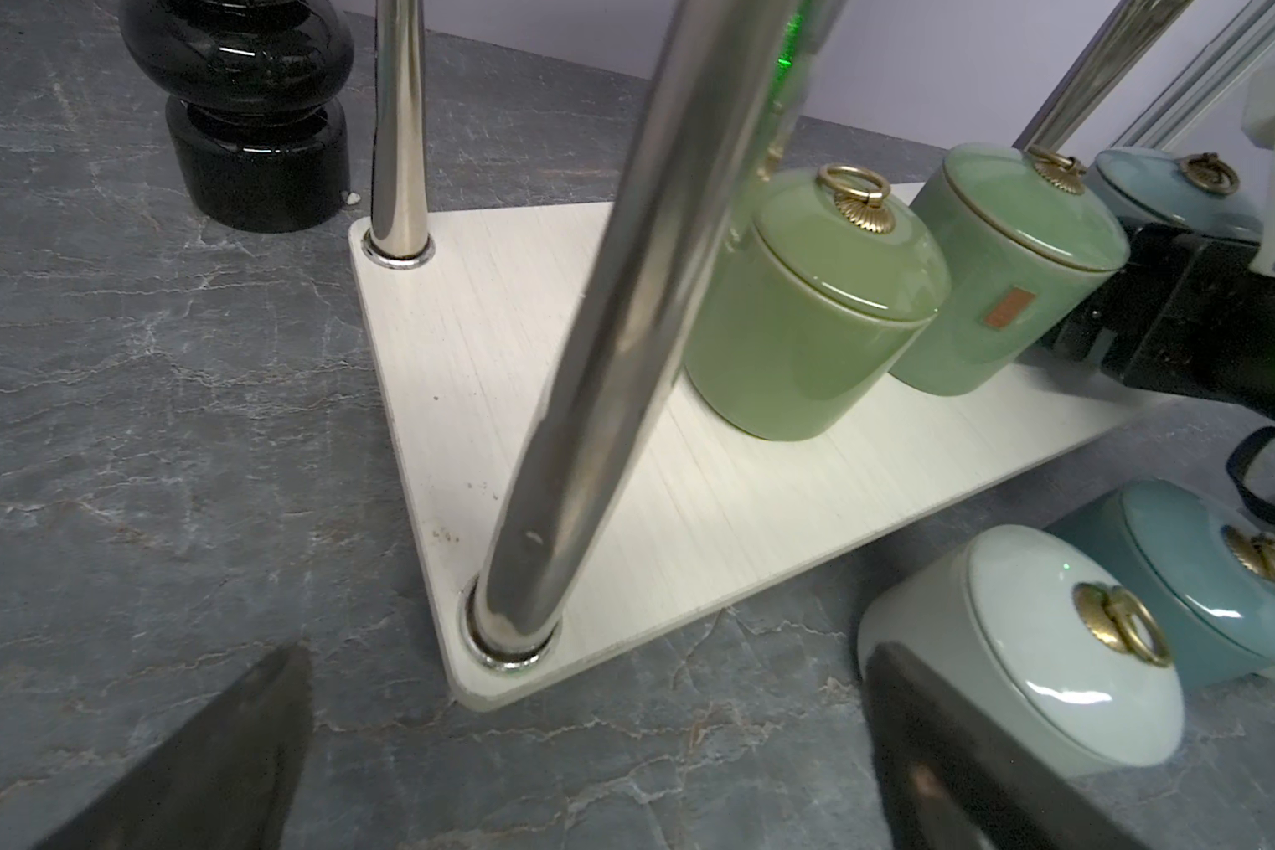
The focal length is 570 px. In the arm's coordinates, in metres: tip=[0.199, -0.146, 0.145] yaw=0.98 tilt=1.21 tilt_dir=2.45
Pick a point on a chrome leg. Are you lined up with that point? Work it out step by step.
Chrome leg: pixel (608, 376)
Where the gripper would land, going straight down: (472, 786)
Offset right in the picture: about -0.008 m (as if seen from straight overhead; perspective puts the point's pixel right of the landing spot)
Offset up in the picture: about 0.021 m
Picture right, in the arm's axes = (cos(yaw), sin(yaw)) = (cos(0.98), sin(0.98)) = (0.557, 0.830)
Picture up, in the arm's axes = (-sin(yaw), cos(yaw)) = (-0.830, 0.557)
Move = offset right * picture right + offset up * picture up = -0.008 * (0.557, 0.830) + 0.021 * (-0.830, 0.557) = (-0.022, 0.005) m
Target = tip + move = (0.199, -0.146) + (-0.022, 0.005) = (0.177, -0.141) m
Length of the move = sqrt((-0.022)^2 + 0.005^2) = 0.023 m
Lined up (within 0.02 m)? 0.023 >= 0.02, so no
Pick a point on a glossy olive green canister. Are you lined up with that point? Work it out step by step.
Glossy olive green canister: pixel (1028, 233)
Where the gripper would land, going straight down: (472, 786)
Offset right in the picture: about 0.180 m
Offset up in the picture: about 0.154 m
Picture right, in the arm's axes = (cos(yaw), sin(yaw)) = (cos(0.98), sin(0.98)) = (0.557, 0.830)
Picture up, in the arm's axes = (-sin(yaw), cos(yaw)) = (-0.830, 0.557)
Move = offset right * picture right + offset up * picture up = 0.180 * (0.557, 0.830) + 0.154 * (-0.830, 0.557) = (-0.028, 0.235) m
Target = tip + move = (0.199, -0.146) + (-0.028, 0.235) = (0.171, 0.089) m
Length of the move = sqrt((-0.028)^2 + 0.235^2) = 0.237 m
Lined up (within 0.02 m)? 0.237 >= 0.02, so no
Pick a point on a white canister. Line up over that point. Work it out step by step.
White canister: pixel (1016, 617)
Where the gripper would land, going straight down: (472, 786)
Offset right in the picture: about 0.165 m
Offset up in the picture: about 0.038 m
Picture right, in the arm's axes = (cos(yaw), sin(yaw)) = (cos(0.98), sin(0.98)) = (0.557, 0.830)
Picture up, in the arm's axes = (-sin(yaw), cos(yaw)) = (-0.830, 0.557)
Move = offset right * picture right + offset up * picture up = 0.165 * (0.557, 0.830) + 0.038 * (-0.830, 0.557) = (0.060, 0.158) m
Target = tip + move = (0.199, -0.146) + (0.060, 0.158) = (0.259, 0.012) m
Length of the move = sqrt(0.060^2 + 0.158^2) = 0.169 m
Lined up before moving (within 0.02 m)? 0.169 >= 0.02, so no
